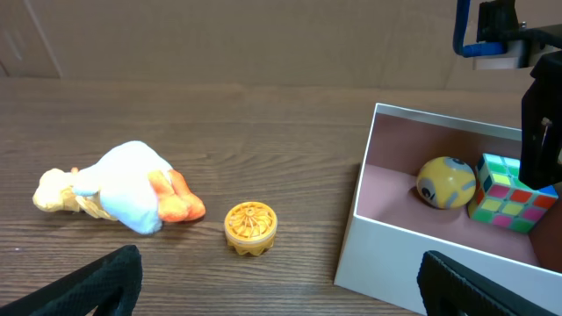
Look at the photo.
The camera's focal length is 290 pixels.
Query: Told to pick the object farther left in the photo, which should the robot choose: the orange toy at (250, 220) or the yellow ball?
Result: The orange toy
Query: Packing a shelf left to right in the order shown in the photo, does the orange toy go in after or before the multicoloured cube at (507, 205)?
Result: Before
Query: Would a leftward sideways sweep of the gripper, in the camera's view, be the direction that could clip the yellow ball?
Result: No
